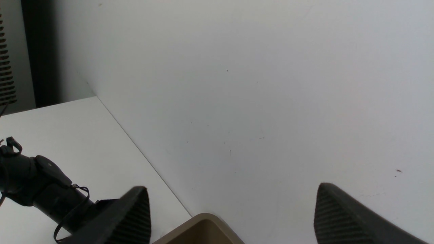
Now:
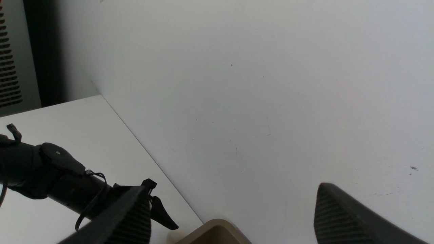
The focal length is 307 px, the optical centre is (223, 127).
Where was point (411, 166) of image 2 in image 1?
[396, 169]
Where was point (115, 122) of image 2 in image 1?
[110, 123]
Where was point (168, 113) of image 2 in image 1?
[164, 115]
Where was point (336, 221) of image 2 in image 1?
on the gripper
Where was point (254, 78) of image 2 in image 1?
[248, 83]
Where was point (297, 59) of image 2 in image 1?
[290, 66]
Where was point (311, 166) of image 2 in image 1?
[302, 168]
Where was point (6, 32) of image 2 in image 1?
[3, 33]
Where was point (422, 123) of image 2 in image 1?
[406, 128]
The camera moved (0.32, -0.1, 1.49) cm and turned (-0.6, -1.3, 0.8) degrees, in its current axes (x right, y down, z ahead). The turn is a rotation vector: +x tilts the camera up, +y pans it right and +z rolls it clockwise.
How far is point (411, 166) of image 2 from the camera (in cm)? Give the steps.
Same point in image 1: (396, 169)
Lens distortion: small
With the camera's turn undone = (396, 169) rotated by (0.6, 1.3, -0.8) degrees = (406, 164)
Parallax in x = 406 - 411 = -5 px, too small to triangulate
Estimated depth ≈ 31.6 cm
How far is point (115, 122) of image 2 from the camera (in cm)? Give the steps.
Same point in image 1: (110, 123)
Lens distortion: small
With the camera's turn undone = (110, 123) rotated by (0.6, 1.3, -0.8) degrees = (118, 121)
Parallax in x = 118 - 115 = 3 px, too small to triangulate
Estimated depth ≈ 82.6 cm
